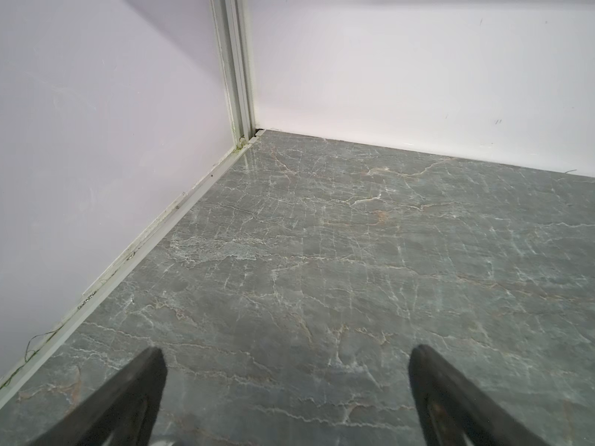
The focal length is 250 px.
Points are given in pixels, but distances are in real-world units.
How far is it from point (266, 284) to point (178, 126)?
25.9 centimetres

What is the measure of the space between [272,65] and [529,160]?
412 mm

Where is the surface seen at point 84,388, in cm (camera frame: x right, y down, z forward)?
(-15.4, 11.2, 17.3)

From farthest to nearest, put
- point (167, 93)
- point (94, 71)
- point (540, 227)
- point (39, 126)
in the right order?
point (167, 93)
point (540, 227)
point (94, 71)
point (39, 126)

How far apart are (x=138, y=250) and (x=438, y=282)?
34.4 cm

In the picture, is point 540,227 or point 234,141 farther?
point 234,141

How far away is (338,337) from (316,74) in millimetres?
369

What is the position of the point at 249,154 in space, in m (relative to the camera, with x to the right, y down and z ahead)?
(-0.078, -0.103, 0.398)

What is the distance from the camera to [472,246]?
263mm

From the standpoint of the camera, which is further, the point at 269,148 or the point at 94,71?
the point at 269,148

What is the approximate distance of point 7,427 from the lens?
15.7 centimetres

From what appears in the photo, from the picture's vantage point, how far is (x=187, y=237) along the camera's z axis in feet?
0.896

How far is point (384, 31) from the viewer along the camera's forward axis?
346mm

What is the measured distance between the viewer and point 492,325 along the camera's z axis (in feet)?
0.682

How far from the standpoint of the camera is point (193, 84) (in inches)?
14.00

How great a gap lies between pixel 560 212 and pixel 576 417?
0.215 metres

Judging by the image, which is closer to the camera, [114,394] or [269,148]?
[114,394]

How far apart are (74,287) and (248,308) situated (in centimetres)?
20.6

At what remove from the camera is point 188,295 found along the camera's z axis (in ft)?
0.735

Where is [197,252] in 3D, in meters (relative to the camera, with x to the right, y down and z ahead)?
(-0.106, 0.029, 0.259)

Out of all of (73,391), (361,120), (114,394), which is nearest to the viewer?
(114,394)

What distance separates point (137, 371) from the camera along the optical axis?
75mm

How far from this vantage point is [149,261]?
0.822 ft
